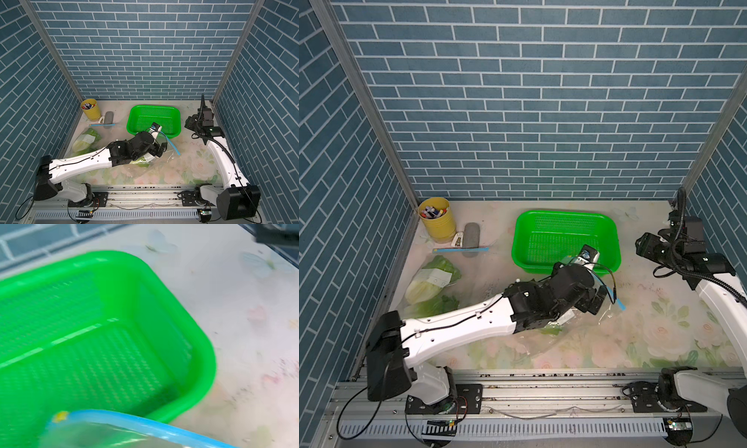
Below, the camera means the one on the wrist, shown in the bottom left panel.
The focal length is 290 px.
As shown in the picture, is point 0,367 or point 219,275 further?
point 219,275

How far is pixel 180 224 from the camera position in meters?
0.64

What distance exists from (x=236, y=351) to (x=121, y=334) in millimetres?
178

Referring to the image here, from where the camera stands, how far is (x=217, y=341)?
0.45 m

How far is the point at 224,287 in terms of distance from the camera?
20.51 inches

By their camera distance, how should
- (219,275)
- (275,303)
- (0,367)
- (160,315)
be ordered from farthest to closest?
(219,275), (275,303), (0,367), (160,315)

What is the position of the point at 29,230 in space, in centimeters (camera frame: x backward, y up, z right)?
(-58.1, 16.7, -20.2)

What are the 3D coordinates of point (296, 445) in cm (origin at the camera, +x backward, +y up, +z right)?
(-33.9, -13.4, 19.4)

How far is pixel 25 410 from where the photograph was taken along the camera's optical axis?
0.39m

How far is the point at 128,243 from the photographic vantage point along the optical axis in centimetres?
60.5

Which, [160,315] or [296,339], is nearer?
[160,315]

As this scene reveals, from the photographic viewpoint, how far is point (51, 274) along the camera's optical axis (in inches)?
16.24

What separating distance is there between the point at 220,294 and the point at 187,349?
18.8 centimetres

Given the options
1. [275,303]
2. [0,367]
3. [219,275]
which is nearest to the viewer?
[0,367]

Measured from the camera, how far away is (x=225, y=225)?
2.102 feet

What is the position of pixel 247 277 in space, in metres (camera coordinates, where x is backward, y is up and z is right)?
(-0.537, 0.101, 0.187)

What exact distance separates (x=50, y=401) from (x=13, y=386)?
0.181ft

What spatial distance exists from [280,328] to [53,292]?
0.35m

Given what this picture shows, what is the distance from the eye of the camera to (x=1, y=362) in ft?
1.44

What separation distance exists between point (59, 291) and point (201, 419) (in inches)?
9.86

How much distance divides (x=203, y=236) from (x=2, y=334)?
16.10 inches

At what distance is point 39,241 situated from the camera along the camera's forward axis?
59.9cm

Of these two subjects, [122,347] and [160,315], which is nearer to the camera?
[160,315]
